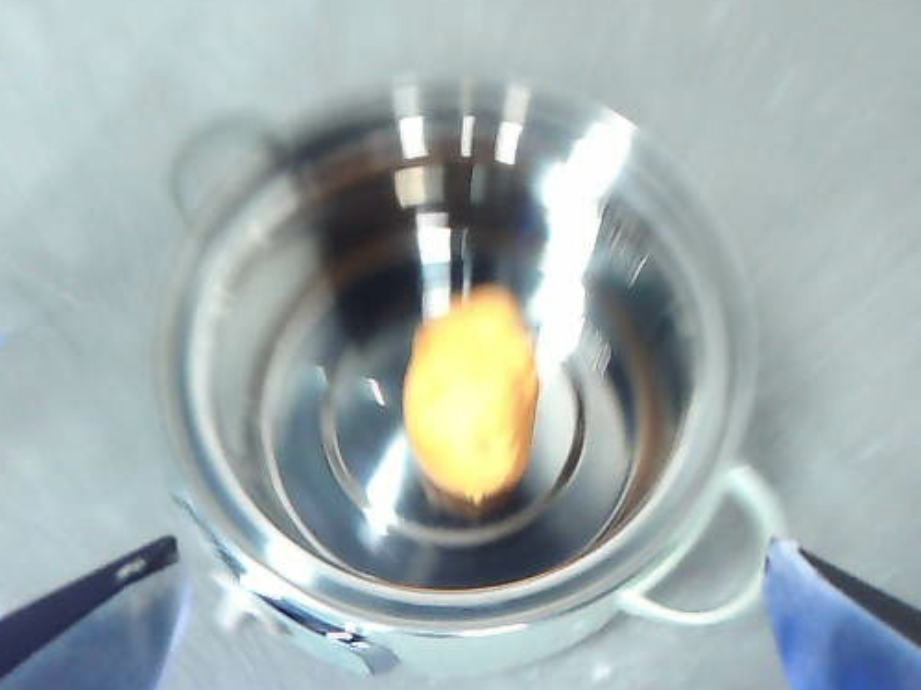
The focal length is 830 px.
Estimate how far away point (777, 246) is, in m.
0.51
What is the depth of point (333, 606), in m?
0.30
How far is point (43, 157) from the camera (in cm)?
52.4
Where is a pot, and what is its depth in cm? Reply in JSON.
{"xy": [342, 229], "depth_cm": 39.1}
